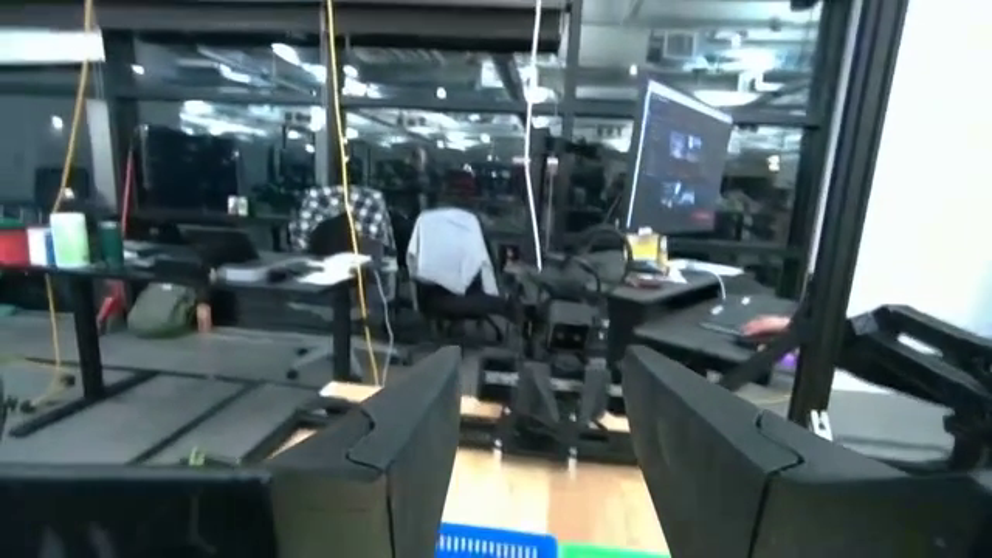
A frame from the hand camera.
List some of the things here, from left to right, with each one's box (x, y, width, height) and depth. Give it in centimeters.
red box: [0, 228, 29, 37], 199.6 cm
green backpack: [127, 284, 70, 54], 345.3 cm
computer monitor: [136, 126, 106, 88], 367.5 cm
office chair: [287, 214, 118, 167], 302.2 cm
plaid shirt: [290, 186, 105, 65], 320.4 cm
office chair: [409, 226, 106, 118], 328.9 cm
computer monitor: [620, 76, 113, 158], 161.2 cm

